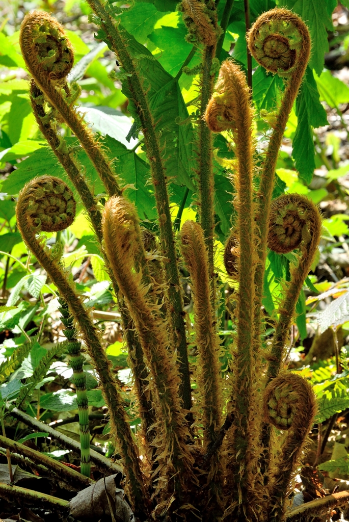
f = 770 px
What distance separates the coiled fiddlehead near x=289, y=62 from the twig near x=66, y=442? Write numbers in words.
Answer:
thirty-six centimetres
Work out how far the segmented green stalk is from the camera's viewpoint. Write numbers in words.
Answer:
sixty-one centimetres
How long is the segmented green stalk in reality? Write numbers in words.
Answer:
fourteen centimetres
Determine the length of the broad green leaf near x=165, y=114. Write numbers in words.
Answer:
fifteen centimetres
